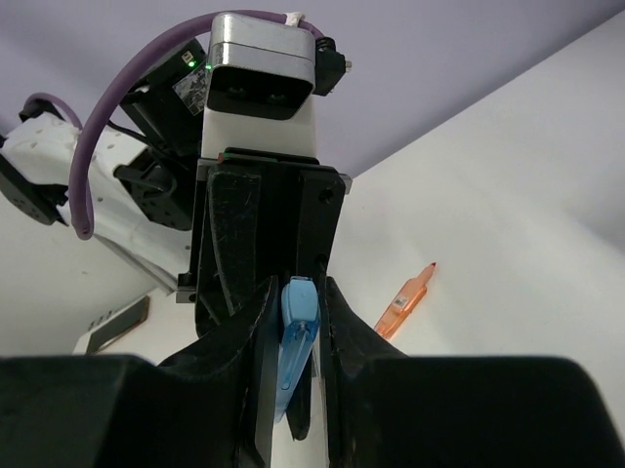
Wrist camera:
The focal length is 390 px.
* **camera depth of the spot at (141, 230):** 44.7 cm
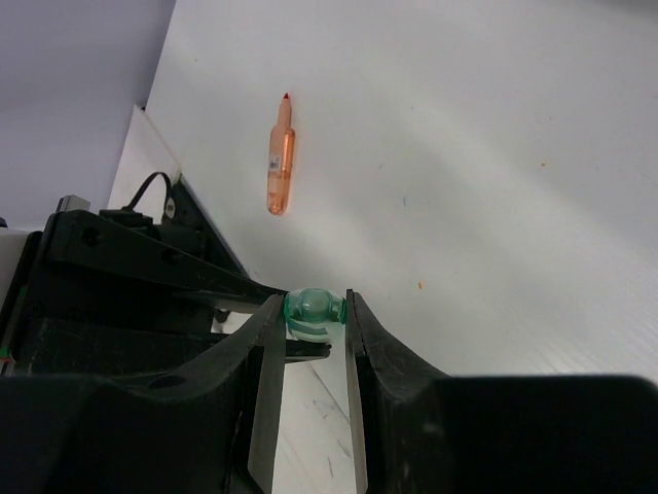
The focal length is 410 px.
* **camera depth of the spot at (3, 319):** 15.4 cm
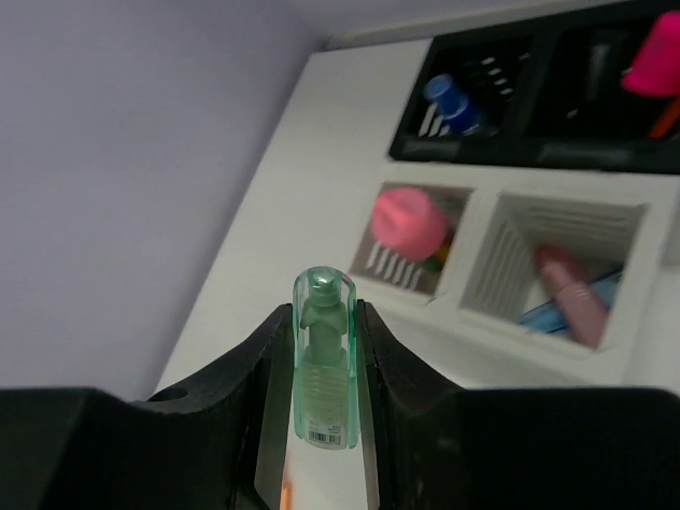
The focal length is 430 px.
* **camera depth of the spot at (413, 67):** 53.5 cm
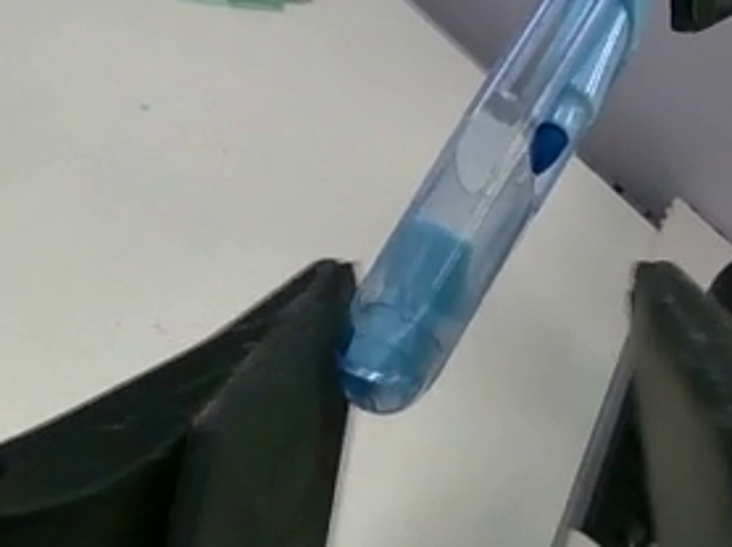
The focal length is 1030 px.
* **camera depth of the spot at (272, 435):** 10.9 cm
